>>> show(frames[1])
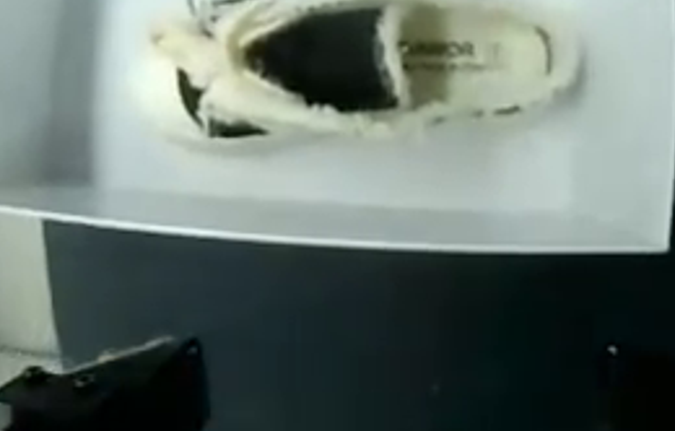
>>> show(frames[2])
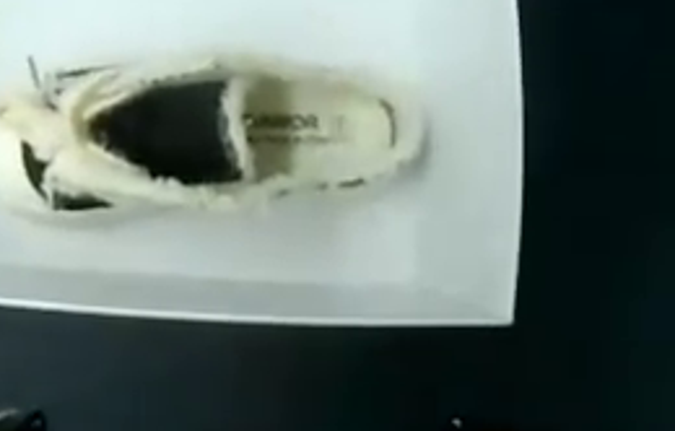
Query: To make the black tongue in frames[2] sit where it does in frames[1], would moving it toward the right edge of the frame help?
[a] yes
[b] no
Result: a
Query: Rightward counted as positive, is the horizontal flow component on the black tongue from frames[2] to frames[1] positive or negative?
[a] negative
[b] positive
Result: b
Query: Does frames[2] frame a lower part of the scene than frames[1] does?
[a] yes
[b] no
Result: b
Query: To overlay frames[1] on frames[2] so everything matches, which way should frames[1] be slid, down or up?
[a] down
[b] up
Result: a
